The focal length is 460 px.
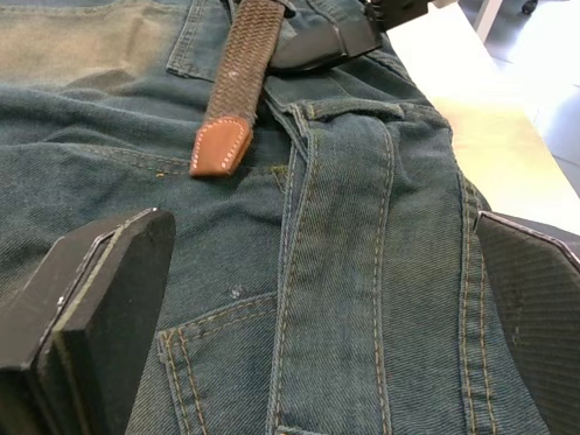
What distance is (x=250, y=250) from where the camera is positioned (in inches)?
8.27

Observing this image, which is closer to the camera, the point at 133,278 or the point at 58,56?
the point at 133,278

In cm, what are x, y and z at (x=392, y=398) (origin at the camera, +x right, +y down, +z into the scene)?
(3.9, 6.8, 17.3)

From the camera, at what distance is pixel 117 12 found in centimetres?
36.1

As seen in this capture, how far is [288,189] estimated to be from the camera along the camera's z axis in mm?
228

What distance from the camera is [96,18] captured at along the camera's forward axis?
0.355 m

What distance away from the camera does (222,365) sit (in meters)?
0.176

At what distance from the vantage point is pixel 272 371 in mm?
176

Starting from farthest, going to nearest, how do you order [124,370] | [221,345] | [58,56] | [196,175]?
[58,56] → [196,175] → [221,345] → [124,370]

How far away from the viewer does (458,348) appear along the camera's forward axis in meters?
0.187

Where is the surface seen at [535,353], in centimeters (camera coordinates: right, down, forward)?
(4.3, 2.4, 7.9)

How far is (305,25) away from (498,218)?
276 mm

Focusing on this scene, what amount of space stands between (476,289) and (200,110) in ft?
0.592

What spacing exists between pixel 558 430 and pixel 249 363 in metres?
0.121

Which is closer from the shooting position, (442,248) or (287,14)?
(442,248)

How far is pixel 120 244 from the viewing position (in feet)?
0.244

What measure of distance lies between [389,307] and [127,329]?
14.2 centimetres

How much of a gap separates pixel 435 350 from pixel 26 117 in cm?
24.1

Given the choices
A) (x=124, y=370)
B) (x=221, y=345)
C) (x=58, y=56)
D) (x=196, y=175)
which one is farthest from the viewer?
(x=58, y=56)

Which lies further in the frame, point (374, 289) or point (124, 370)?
point (374, 289)

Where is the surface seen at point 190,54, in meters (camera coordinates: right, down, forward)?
(-0.068, -0.112, 0.314)

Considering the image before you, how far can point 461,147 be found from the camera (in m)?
0.274
